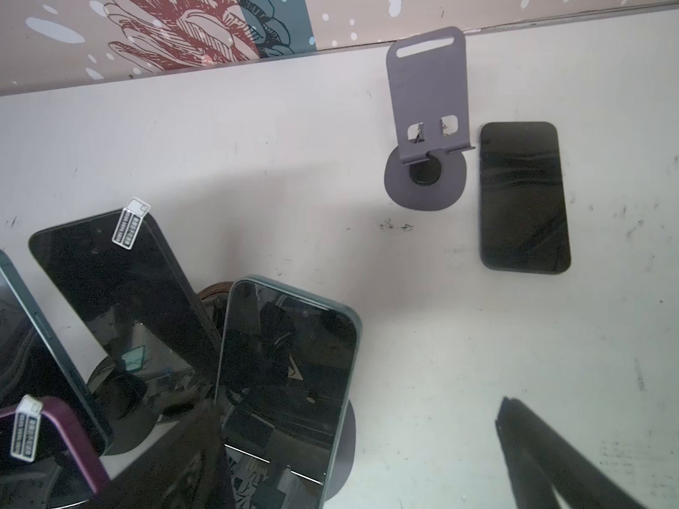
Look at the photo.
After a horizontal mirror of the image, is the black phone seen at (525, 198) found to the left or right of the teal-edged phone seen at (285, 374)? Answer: Left.
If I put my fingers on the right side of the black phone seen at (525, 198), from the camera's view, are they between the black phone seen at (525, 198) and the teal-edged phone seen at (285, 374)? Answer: No.
